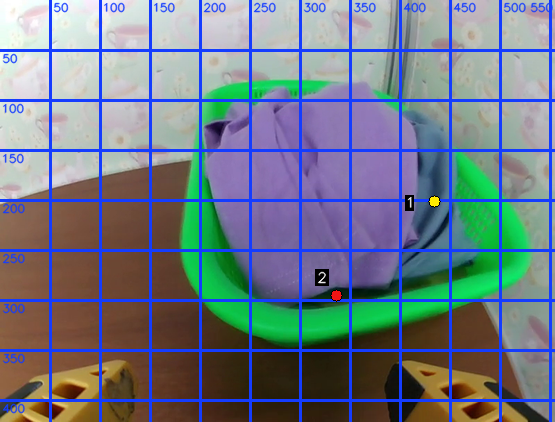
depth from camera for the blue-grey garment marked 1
Around 21.3 cm
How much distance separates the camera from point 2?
Around 21.6 cm
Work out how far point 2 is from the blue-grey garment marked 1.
Around 11.3 cm
